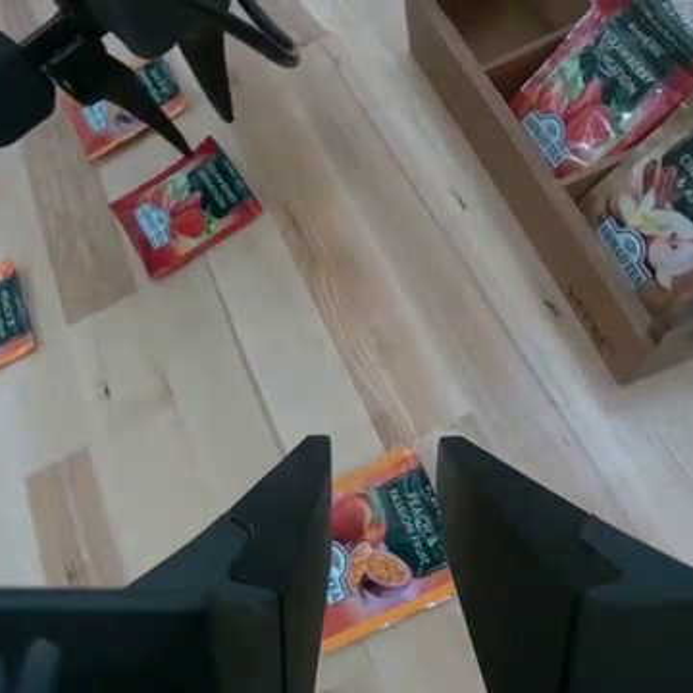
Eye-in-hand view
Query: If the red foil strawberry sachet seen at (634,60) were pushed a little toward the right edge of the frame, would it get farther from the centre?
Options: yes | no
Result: yes
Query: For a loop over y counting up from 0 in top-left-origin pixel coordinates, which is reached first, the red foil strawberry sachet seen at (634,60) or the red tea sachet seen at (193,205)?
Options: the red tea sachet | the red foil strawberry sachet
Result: the red foil strawberry sachet
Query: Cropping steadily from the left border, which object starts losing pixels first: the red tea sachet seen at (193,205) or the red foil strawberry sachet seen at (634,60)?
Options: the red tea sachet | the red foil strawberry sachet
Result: the red tea sachet
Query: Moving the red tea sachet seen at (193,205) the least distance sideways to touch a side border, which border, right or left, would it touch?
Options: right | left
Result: left
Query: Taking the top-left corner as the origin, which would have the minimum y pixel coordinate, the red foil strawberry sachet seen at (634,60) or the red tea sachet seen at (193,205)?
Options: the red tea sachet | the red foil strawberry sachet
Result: the red foil strawberry sachet
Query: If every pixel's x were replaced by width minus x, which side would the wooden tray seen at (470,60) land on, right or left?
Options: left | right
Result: left
